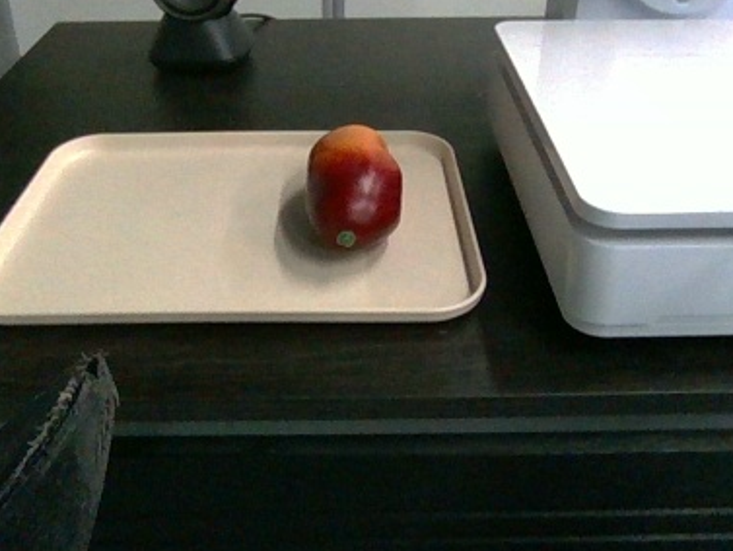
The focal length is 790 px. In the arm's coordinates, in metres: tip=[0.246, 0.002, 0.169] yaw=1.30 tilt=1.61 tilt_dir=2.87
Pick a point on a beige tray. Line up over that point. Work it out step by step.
Beige tray: pixel (133, 226)
Where the gripper would land: below the image
Offset right in the image ≈ -0.155 m
Offset up in the image ≈ 0.369 m
Image right, in the arm's axes = (cos(yaw), sin(yaw)) = (cos(1.30), sin(1.30)) = (0.267, 0.964)
Image up, in the arm's axes = (-sin(yaw), cos(yaw)) = (-0.964, 0.267)
Move = offset right * image right + offset up * image up = -0.155 * (0.267, 0.964) + 0.369 * (-0.964, 0.267) = (-0.397, -0.051) m
Target = tip + move = (0.246, 0.002) + (-0.397, -0.051) = (-0.151, -0.049) m
Distance to move = sqrt((-0.397)^2 + (-0.051)^2) = 0.400 m
Lined up before the move (within 0.02 m)? 0.400 >= 0.02, so no
